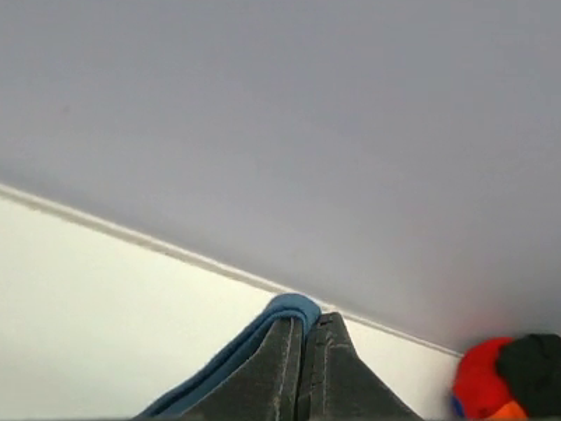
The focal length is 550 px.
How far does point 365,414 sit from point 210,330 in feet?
1.947

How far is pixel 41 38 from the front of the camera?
0.519 metres

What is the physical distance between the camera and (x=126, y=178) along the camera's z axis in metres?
0.633

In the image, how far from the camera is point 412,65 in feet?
1.712

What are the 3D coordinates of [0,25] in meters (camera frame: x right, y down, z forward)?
(-0.239, -0.158, 0.512)

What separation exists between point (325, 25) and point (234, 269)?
0.349 m

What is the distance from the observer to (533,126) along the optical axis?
1.855 ft

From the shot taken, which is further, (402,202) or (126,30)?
(402,202)

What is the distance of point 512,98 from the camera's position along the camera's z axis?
1.782 feet

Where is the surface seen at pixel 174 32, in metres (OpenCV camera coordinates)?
(-0.092, -0.156, 0.510)

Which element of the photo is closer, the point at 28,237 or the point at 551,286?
the point at 28,237

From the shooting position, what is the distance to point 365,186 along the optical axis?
2.073ft

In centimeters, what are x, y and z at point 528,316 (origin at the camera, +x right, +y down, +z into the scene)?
(38.9, 16.6, 81.4)

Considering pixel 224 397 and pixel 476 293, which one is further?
pixel 476 293

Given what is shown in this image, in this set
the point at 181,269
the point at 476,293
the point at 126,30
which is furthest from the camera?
the point at 476,293

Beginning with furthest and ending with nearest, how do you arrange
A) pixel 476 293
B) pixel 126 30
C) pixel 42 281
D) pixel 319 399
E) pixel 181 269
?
pixel 476 293, pixel 181 269, pixel 42 281, pixel 126 30, pixel 319 399

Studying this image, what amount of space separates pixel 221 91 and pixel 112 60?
0.101 metres

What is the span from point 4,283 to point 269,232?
0.947 feet

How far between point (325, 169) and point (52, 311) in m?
0.318

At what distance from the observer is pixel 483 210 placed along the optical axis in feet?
2.147

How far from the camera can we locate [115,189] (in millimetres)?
645

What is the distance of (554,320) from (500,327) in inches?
3.46

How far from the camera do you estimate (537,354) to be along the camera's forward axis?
76.9 cm
